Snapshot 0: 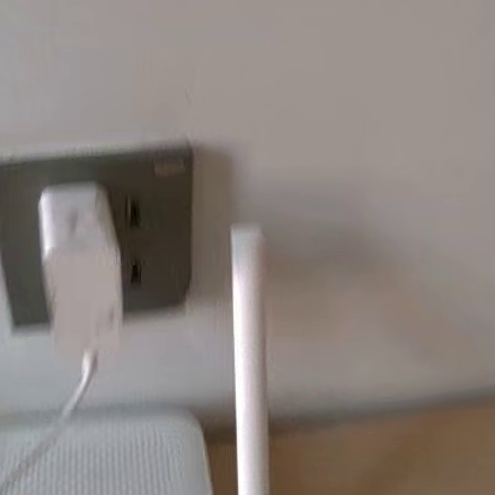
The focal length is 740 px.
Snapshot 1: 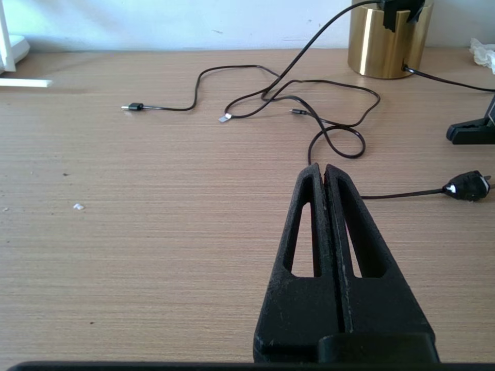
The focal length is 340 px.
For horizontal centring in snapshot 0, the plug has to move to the right.
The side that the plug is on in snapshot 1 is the right.
